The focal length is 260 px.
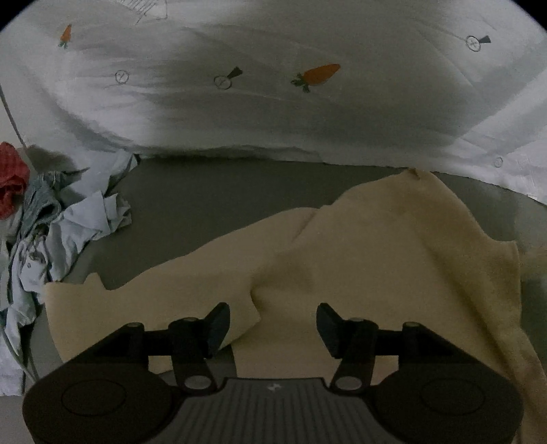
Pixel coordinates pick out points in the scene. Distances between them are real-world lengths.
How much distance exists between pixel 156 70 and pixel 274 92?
189 mm

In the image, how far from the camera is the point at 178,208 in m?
0.322

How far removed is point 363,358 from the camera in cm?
7.3

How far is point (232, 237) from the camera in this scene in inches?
11.11

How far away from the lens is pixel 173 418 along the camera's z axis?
0.045 m

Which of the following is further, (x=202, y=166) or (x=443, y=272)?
(x=202, y=166)

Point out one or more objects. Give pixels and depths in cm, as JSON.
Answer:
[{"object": "soft cream garment", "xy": [376, 246], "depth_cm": 27.1}]

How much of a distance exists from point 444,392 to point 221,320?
0.329 ft

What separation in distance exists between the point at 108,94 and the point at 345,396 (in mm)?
500

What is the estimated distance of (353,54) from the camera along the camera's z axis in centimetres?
25.9

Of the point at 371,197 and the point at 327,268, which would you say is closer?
the point at 327,268

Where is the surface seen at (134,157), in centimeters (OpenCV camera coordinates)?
(-24.7, -15.9, 39.8)

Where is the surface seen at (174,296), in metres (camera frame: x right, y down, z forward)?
(-0.094, 0.050, 0.234)

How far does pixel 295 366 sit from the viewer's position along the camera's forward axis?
192 millimetres

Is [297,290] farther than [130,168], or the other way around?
[130,168]

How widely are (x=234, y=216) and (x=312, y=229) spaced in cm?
9.8

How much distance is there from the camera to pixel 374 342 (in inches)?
3.27

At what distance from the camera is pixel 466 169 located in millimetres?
376
